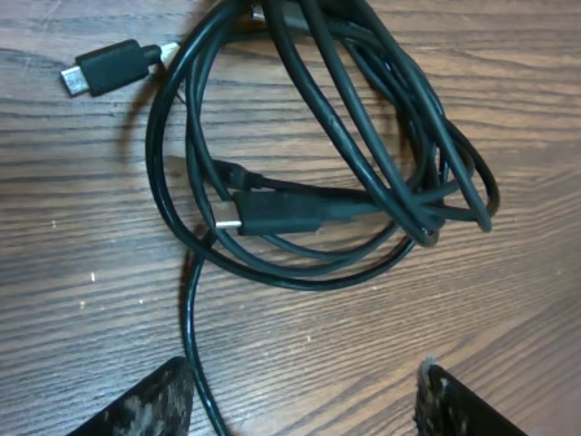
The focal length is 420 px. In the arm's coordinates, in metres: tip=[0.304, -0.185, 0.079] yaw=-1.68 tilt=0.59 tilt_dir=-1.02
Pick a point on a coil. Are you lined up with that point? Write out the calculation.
Coil: at (322, 168)
Spot straight below the gripper: (206, 292)
Error right in the picture ≈ 0.055 m
Error up in the picture ≈ 0.052 m
Picture right, in the arm's axes = (cos(yaw), sin(yaw)) = (cos(-1.68), sin(-1.68)) = (-0.109, -0.994)
Picture up, in the arm's axes = (-sin(yaw), cos(yaw)) = (0.994, -0.109)
Move = error right × picture right + error up × picture up = 0.055 × (-0.109, -0.994) + 0.052 × (0.994, -0.109) = (0.046, -0.060) m
New position = tip + move = (0.304, -0.185) + (0.046, -0.060) = (0.350, -0.245) m
Length of the move = √(0.046² + (-0.060)²) = 0.076 m
Lined up (within 0.02 m)? 0.076 ≥ 0.02, so no
